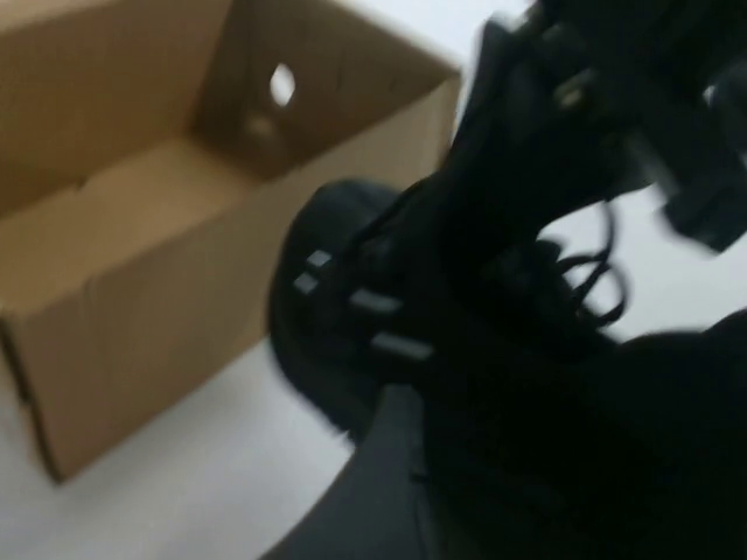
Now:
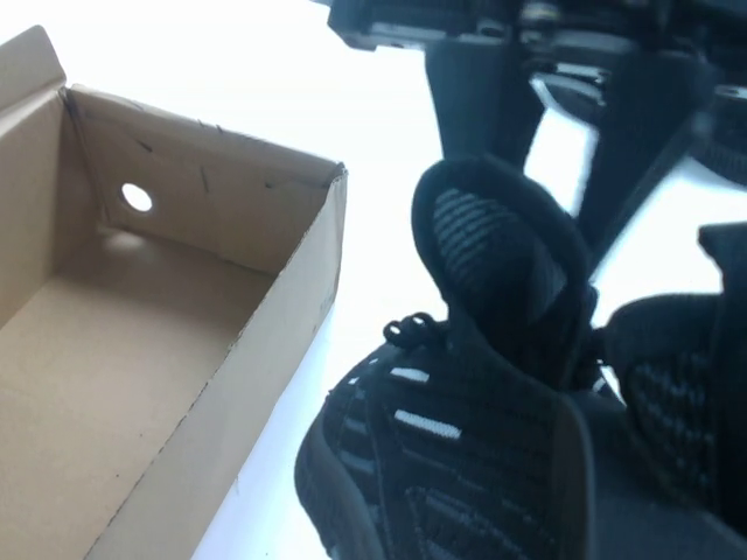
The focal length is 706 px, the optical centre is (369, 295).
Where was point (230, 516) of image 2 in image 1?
[256, 360]
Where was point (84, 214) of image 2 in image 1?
[234, 88]
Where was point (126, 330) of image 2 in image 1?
[232, 191]
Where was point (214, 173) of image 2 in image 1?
[350, 65]
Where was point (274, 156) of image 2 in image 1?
[405, 54]
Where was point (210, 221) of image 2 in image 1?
[336, 117]
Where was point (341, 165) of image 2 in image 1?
[459, 72]
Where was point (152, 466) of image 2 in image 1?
[187, 231]
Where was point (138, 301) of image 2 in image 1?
[251, 172]
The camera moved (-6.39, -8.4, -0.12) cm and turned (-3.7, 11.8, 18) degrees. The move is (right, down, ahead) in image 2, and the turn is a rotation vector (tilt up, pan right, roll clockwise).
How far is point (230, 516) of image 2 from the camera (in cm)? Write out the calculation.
Match in image 1: (256, 360)
Lens distortion: small
With the camera's turn undone = (256, 360) rotated by (3.7, -11.8, -18) degrees = (123, 374)
Parallax in y = 374 - 516 = -142 px
Pixels from centre = 374 - 295 = 79 px
Depth = (focal length * move down - pixels from centre * move ahead) / parallax = (706 * (-8.4) - 79 * (-0.12)) / (-142) = (-5930.4 - (-9.48)) / (-142) = -5920.92 / (-142) = 41.7 cm
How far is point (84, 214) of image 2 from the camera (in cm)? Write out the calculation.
Match in image 1: (234, 88)
Lens distortion: small
With the camera's turn undone = (234, 88) rotated by (3.7, -11.8, -18) degrees = (0, 102)
Parallax in y = 102 - 214 = -112 px
Pixels from centre = 102 - 295 = -193 px
Depth = (focal length * move down - pixels from centre * move ahead) / parallax = (706 * (-8.4) - (-193) * (-0.12)) / (-112) = (-5930.4 - 23.16) / (-112) = -5953.56 / (-112) = 53.2 cm
